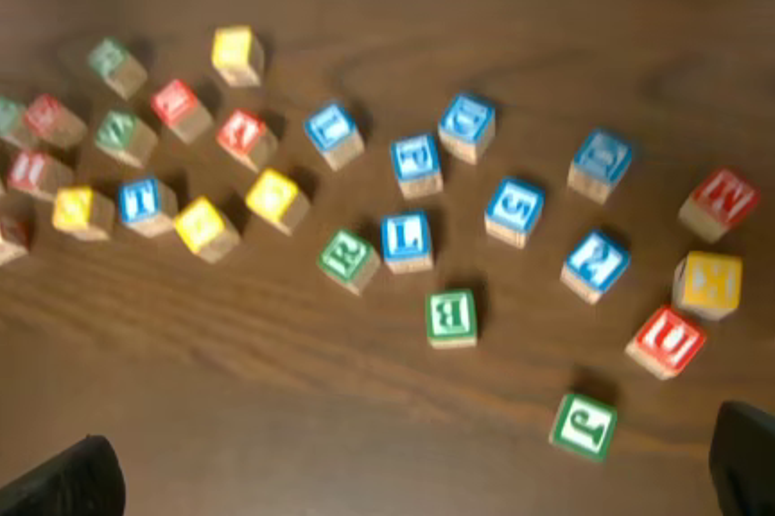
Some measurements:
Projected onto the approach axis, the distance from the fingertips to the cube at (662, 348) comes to 21.6 cm.
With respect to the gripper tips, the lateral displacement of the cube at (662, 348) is 15.5 cm to the right.
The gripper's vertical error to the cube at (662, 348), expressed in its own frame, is 12.0 cm down.
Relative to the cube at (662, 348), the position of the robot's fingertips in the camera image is lower.
